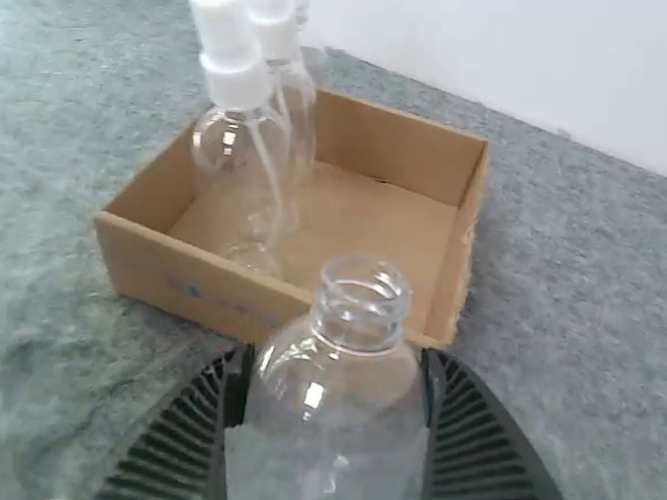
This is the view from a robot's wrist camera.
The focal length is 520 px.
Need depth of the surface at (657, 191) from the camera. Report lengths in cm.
It's roughly 42.9 cm from the lens.

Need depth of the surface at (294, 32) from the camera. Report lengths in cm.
It's roughly 25.2 cm from the lens.

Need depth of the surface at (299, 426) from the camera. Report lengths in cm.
It's roughly 11.2 cm from the lens.

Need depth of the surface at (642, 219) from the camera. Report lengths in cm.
It's roughly 39.9 cm from the lens.

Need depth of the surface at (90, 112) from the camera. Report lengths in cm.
It's roughly 40.4 cm from the lens.

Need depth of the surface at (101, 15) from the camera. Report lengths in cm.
It's roughly 51.5 cm from the lens.

